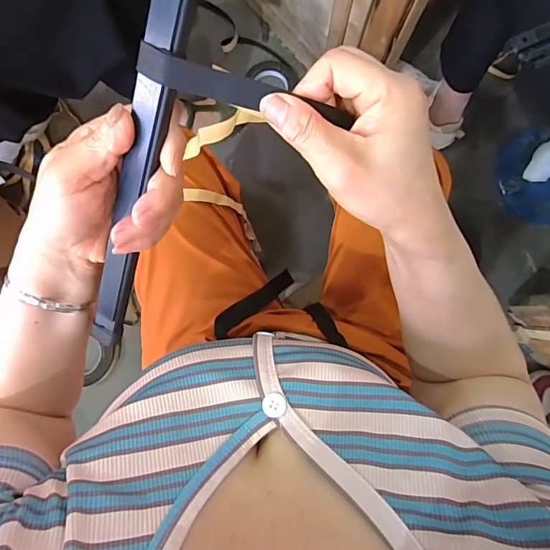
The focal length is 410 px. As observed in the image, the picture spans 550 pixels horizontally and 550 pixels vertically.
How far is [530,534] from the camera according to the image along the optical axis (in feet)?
0.619

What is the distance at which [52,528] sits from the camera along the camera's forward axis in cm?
19.6

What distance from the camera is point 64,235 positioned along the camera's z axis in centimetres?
24.1

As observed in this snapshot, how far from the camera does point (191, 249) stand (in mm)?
497

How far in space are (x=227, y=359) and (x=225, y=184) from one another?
340 millimetres

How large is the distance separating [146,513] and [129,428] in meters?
0.053

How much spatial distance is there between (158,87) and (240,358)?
175 millimetres

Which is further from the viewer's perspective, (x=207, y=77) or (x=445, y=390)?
(x=445, y=390)

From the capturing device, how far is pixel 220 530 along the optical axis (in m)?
0.212

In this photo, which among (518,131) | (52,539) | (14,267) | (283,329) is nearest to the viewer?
(52,539)

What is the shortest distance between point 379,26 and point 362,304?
51.8 cm

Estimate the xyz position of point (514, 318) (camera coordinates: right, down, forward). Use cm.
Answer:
(53.5, 9.7, 91.5)

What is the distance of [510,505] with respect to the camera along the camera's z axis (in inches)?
7.92

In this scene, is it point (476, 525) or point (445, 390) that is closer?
point (476, 525)

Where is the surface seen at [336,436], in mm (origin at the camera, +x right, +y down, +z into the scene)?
(37, 98, 248)

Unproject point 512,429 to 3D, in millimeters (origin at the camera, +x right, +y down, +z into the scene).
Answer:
(150, 98, 258)

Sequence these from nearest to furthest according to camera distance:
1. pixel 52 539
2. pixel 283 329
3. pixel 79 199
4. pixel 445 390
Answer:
pixel 52 539 → pixel 79 199 → pixel 445 390 → pixel 283 329

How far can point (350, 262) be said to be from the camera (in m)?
0.515

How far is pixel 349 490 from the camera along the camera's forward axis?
22.3cm

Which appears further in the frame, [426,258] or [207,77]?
[426,258]

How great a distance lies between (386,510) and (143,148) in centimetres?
23.0

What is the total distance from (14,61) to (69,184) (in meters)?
0.448

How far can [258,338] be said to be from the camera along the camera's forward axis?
301mm
